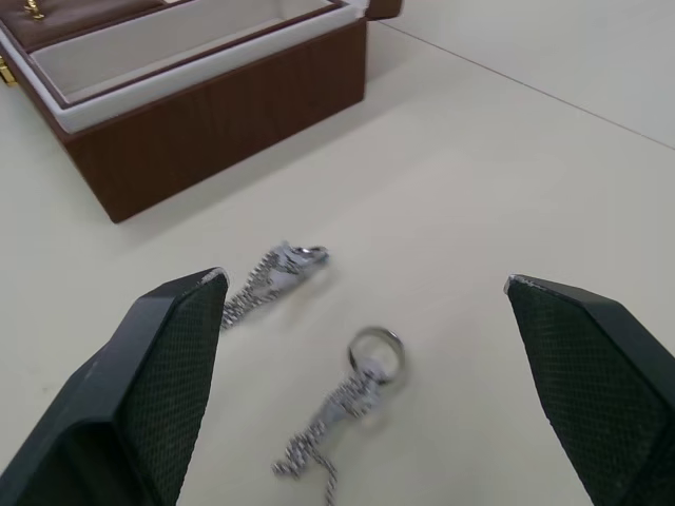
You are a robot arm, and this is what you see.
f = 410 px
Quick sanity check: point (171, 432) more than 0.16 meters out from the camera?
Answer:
nope
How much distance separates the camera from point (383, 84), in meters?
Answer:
Approximately 0.279 meters.
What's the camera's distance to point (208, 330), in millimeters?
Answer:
Close to 89 millimeters.
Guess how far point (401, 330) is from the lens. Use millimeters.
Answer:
160 millimeters, roughly.
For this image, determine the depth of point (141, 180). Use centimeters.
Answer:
It's roughly 19.7 centimeters from the lens.
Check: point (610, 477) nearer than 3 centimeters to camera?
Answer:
nope
